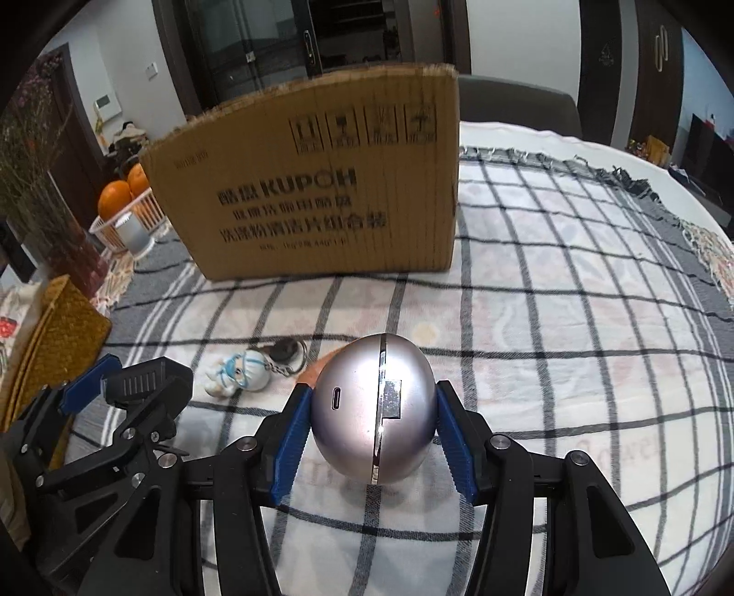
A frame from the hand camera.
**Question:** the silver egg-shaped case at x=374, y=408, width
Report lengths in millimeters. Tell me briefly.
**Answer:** To grasp the silver egg-shaped case at x=374, y=408, the gripper must open about 47 mm.

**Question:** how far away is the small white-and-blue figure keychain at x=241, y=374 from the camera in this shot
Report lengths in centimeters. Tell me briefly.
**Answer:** The z-distance from the camera to the small white-and-blue figure keychain at x=241, y=374 is 16.1 cm.

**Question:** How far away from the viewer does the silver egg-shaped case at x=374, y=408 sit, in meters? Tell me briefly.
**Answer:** In camera coordinates, the silver egg-shaped case at x=374, y=408 has a depth of 0.094 m.

